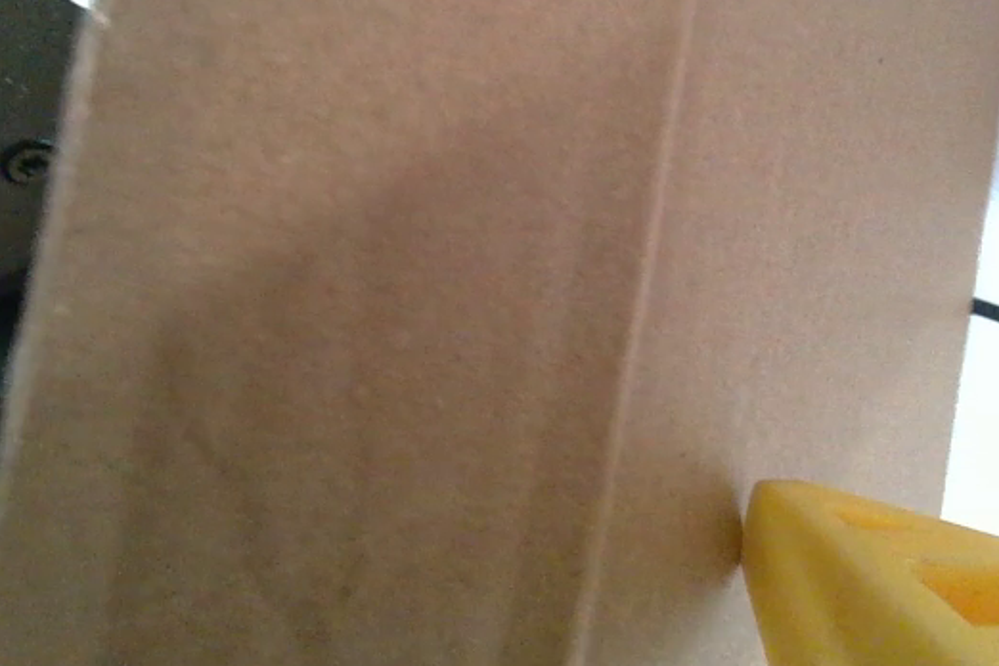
How far left/right must the TCP travel to sit in line with the cardboard at pixel (521, 192)? Tell me briefly.
Maybe 4 millimeters to the right.
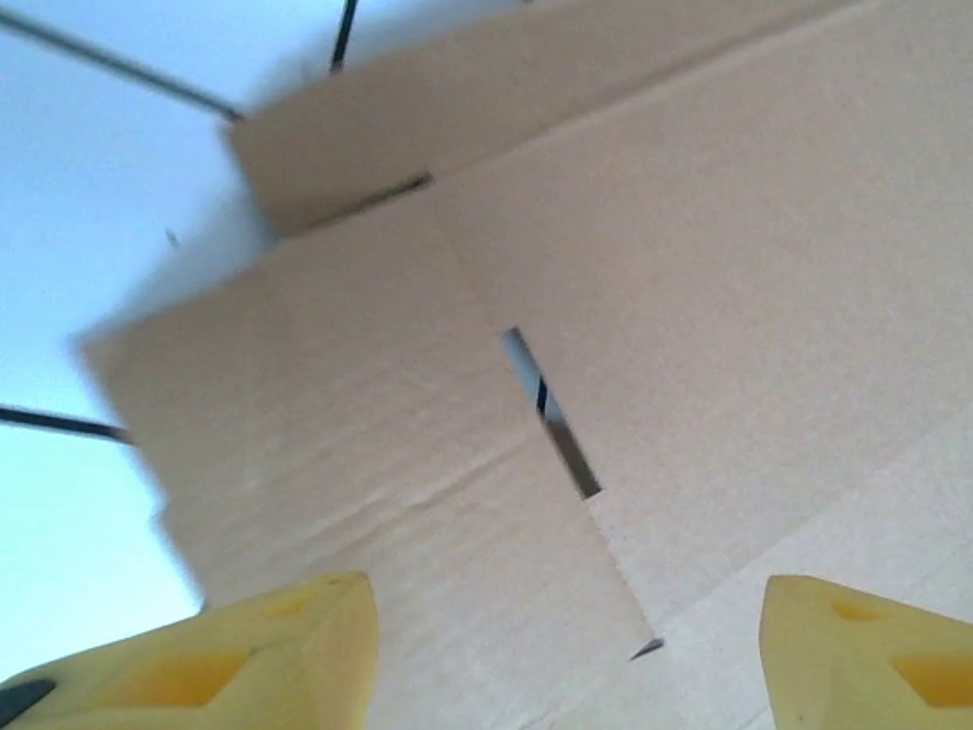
How far left/right must the TCP travel to sit in line with the cardboard at pixel (835, 334)? Tell me briefly.
Maybe 107 millimeters to the right.
